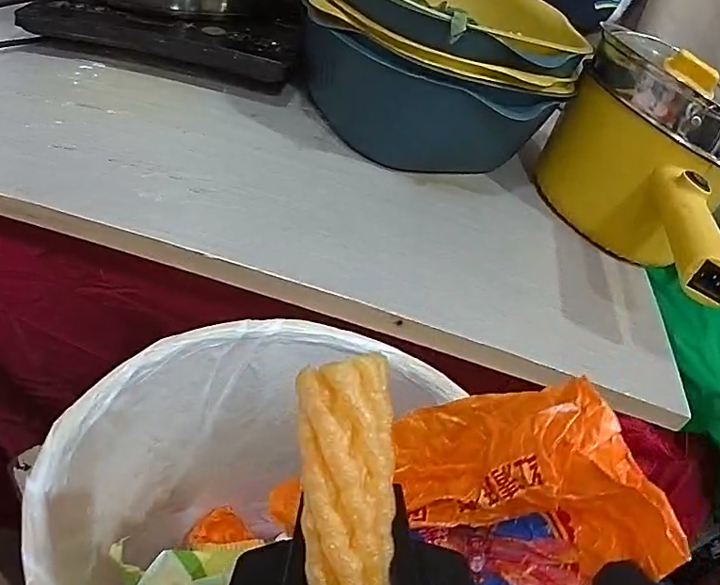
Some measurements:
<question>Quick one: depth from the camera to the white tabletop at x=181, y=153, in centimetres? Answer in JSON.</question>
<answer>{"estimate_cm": 39.0}</answer>
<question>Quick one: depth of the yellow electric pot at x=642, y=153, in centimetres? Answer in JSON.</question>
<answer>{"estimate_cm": 40.3}</answer>
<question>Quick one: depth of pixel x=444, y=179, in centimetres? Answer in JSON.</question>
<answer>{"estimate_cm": 46.7}</answer>
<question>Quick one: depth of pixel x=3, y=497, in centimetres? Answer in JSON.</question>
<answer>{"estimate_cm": 73.8}</answer>
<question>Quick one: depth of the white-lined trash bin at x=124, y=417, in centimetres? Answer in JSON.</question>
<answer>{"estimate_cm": 27.3}</answer>
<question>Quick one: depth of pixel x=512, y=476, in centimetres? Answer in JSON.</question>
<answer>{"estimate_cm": 16.2}</answer>
